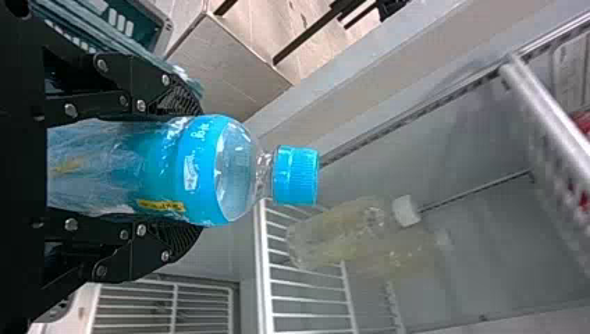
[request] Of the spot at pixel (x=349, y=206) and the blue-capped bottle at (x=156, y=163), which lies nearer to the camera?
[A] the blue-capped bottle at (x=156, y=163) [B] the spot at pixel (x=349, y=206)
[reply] [A] the blue-capped bottle at (x=156, y=163)
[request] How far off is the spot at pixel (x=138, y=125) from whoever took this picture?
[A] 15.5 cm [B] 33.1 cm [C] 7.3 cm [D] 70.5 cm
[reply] [A] 15.5 cm
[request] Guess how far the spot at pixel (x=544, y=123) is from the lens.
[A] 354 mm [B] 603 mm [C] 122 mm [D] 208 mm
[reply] [D] 208 mm
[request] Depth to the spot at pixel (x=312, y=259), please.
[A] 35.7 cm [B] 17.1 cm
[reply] [A] 35.7 cm
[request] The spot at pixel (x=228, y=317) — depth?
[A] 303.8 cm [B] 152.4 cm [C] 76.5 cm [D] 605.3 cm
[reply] [C] 76.5 cm
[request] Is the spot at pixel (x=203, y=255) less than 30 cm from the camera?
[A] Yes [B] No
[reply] [B] No
